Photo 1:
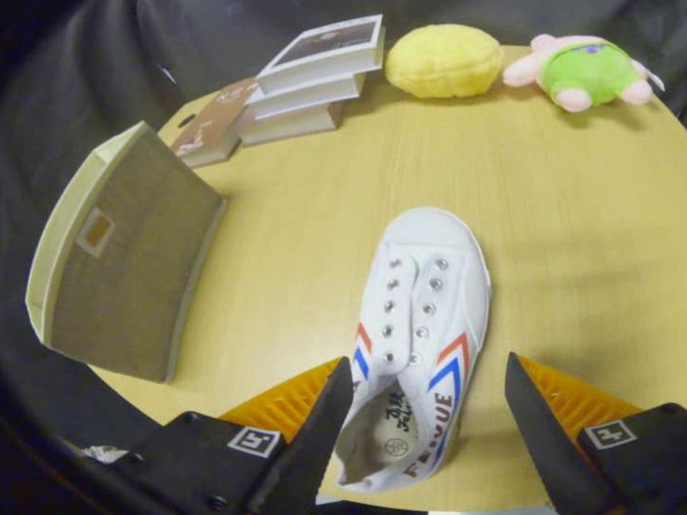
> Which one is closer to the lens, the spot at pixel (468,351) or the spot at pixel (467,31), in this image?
the spot at pixel (468,351)
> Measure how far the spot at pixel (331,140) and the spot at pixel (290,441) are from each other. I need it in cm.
around 40.1cm
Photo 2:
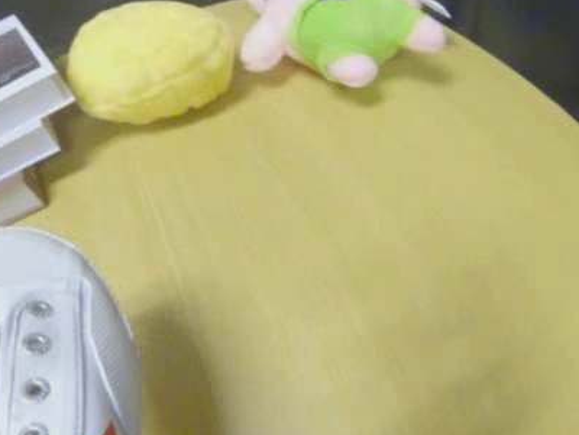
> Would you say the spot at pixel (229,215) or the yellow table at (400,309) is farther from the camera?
the spot at pixel (229,215)
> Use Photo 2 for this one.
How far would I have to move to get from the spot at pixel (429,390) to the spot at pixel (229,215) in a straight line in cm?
around 20.9cm
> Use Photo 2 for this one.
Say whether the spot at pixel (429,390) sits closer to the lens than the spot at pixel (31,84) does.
yep
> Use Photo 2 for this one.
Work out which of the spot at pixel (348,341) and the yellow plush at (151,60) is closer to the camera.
the spot at pixel (348,341)
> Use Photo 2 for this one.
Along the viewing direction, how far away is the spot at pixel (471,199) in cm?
around 37.3cm
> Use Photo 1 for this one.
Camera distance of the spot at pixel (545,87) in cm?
around 27.8cm
